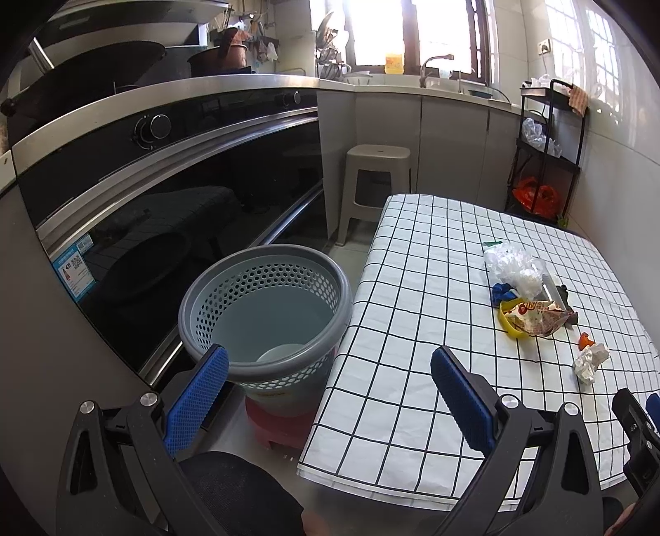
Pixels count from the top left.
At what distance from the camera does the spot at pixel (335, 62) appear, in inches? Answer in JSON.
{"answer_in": 49.2}
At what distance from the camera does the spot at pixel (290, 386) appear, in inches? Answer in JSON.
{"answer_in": 12.6}
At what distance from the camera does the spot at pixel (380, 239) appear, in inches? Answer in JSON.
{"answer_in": 19.5}
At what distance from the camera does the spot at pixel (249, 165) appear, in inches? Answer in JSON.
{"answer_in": 21.0}
